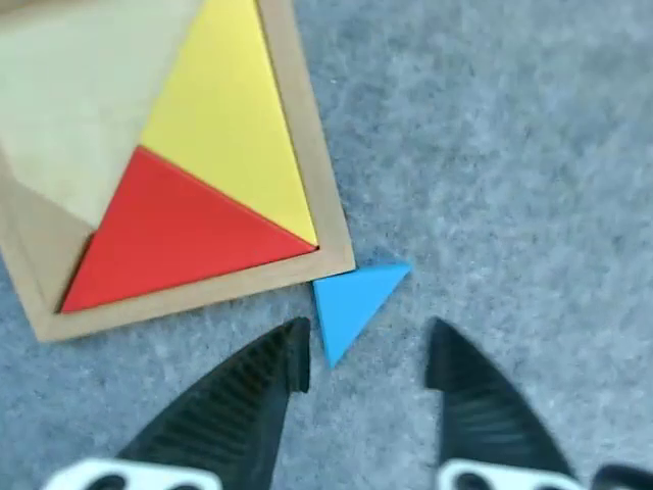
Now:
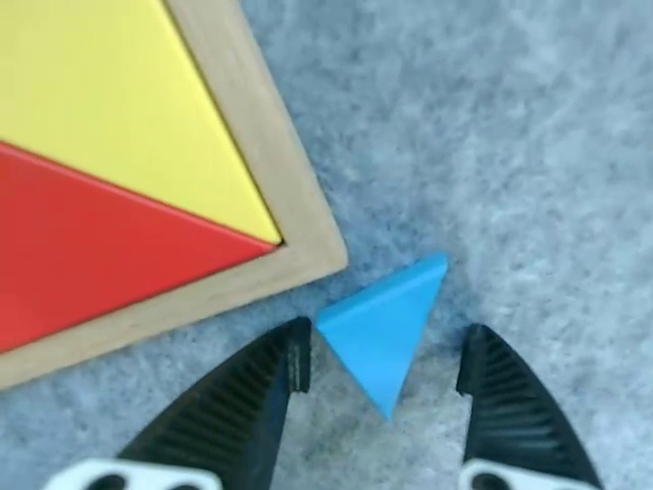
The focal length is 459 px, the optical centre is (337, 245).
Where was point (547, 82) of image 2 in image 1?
[485, 153]
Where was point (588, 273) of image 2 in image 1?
[517, 279]
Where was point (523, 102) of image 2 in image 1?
[473, 163]
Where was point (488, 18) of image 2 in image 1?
[451, 115]
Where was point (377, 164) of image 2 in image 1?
[383, 193]
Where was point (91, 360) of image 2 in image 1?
[173, 316]
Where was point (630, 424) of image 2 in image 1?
[557, 407]
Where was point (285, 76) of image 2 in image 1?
[334, 136]
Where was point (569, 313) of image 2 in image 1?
[507, 309]
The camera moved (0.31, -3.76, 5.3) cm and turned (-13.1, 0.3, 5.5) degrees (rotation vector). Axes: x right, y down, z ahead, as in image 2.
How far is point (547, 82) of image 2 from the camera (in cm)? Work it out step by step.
Same point in image 1: (485, 153)
Lens distortion: small
Corrected for the turn = (485, 153) rotated by (13.1, -0.3, -5.5) degrees = (479, 22)
Disparity in x = 479 - 547 = -68 px
Pixels from centre = 479 - 337 = 142 px
Depth = (focal length * move right - pixels from centre * move ahead) / disparity = (459 * 0.31 - 142 * 5.3) / (-68) = (142.29 - 752.6) / (-68) = -610.31 / (-68) = 9.0 cm
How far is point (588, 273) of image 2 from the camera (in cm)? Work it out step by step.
Same point in image 1: (517, 279)
Lens distortion: small
Corrected for the turn = (517, 279) rotated by (13.1, -0.3, -5.5) degrees = (514, 156)
Disparity in y = 156 - 273 = -117 px
Pixels from centre = 156 - 245 = -89 px
Depth = (focal length * move down - pixels from centre * move ahead) / disparity = (459 * (-3.76) - (-89) * 5.3) / (-117) = (-1725.84 - (-471.7)) / (-117) = -1254.14 / (-117) = 10.7 cm
